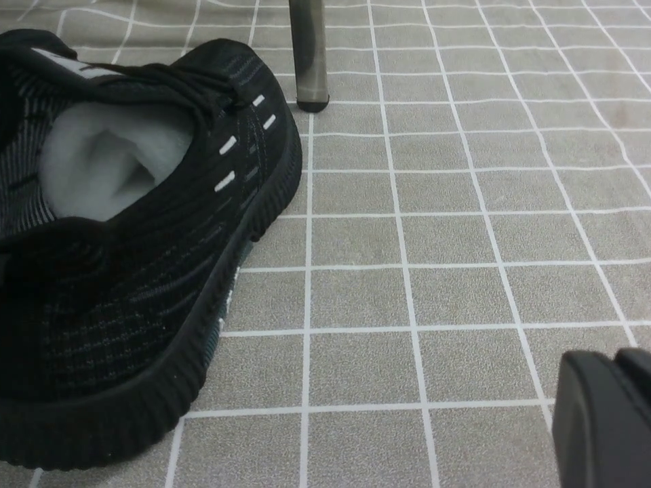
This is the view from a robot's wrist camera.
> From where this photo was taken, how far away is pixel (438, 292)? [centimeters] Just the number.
28.6
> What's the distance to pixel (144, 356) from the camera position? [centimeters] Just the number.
21.8
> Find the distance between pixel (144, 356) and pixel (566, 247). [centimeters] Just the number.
20.9
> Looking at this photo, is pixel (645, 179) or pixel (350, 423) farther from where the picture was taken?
pixel (645, 179)
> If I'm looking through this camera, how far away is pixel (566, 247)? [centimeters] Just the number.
30.6
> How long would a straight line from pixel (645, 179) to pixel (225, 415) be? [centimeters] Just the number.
26.8
